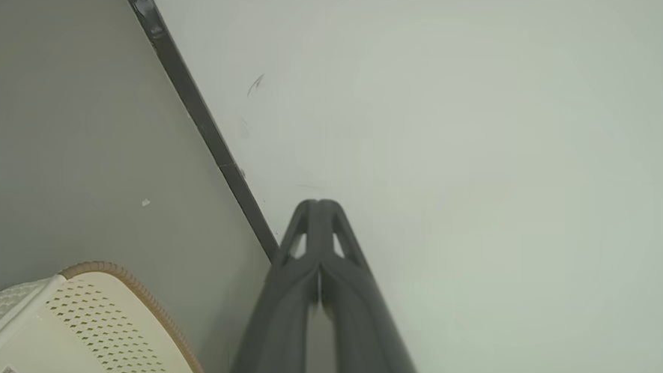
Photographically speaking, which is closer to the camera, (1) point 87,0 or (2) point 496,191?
(1) point 87,0

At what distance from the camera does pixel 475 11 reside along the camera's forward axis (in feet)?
1.900

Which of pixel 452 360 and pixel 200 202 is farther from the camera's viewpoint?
pixel 452 360

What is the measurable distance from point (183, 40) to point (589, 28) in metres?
0.710

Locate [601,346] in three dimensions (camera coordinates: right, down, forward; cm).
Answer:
(70.8, 41.9, 98.4)

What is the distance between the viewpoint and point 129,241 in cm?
58.5

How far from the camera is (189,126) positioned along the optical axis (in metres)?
0.765

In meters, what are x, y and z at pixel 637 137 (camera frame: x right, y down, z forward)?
(0.555, -0.088, 0.656)

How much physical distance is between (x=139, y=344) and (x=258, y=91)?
0.474m

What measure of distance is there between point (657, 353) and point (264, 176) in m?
1.103

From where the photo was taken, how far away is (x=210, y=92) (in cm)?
73.7

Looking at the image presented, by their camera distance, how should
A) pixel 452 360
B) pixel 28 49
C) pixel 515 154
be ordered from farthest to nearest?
pixel 452 360, pixel 515 154, pixel 28 49

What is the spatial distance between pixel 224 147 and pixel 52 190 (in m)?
0.373

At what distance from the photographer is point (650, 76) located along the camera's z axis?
594mm

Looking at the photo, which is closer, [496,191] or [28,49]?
[28,49]

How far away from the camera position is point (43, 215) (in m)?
0.460

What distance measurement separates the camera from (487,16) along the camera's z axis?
0.581 m

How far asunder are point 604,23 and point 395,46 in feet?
1.078

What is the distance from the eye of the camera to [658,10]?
0.536 m

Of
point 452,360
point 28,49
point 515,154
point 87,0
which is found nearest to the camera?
point 28,49

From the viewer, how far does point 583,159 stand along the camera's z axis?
2.293ft

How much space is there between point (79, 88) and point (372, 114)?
1.624 ft

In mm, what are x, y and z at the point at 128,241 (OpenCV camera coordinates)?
(-323, 88, 583)
